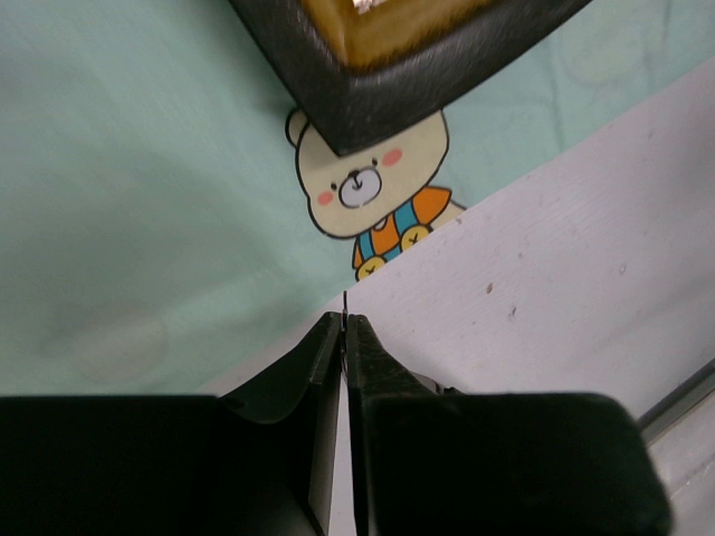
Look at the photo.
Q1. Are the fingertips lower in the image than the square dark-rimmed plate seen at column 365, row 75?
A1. yes

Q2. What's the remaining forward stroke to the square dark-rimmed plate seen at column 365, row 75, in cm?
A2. 6.2

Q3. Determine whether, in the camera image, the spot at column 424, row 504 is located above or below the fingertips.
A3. below

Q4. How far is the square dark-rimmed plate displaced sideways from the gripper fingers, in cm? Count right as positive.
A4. +0.8

